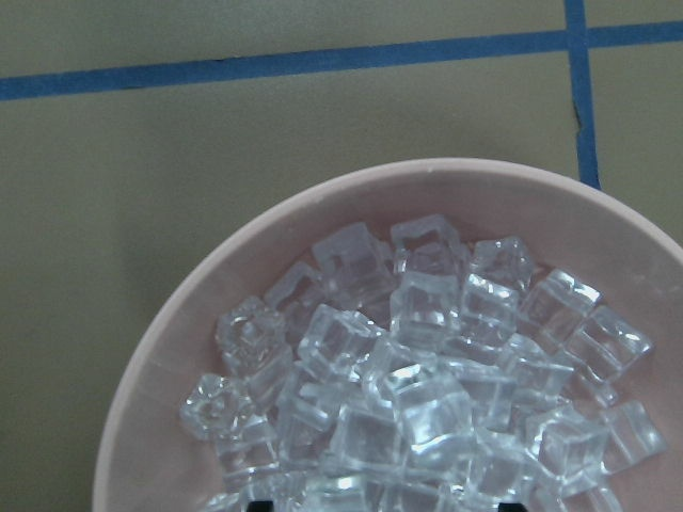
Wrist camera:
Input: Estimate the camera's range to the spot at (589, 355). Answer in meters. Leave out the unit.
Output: 0.187
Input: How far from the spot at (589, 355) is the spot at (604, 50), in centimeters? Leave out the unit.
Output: 15.2
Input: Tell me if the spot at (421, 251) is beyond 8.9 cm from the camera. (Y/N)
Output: Y.
